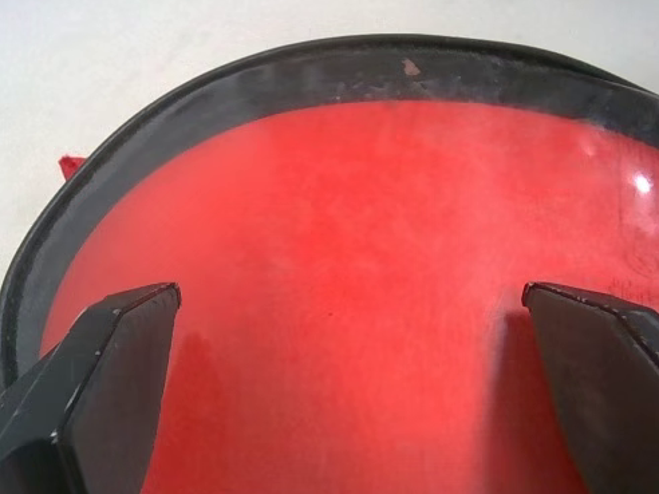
- Which is farther from the spot the photo was taken from, the spot at (x=260, y=58) or the paddle at pixel (x=379, y=240)?
- The spot at (x=260, y=58).
- From the camera's point of view, is the spot at (x=606, y=133) or the spot at (x=139, y=330) farther away?
- The spot at (x=606, y=133).
- Measure how far the paddle at pixel (x=379, y=240) and the spot at (x=606, y=133) are from each other.
- About 7 cm.
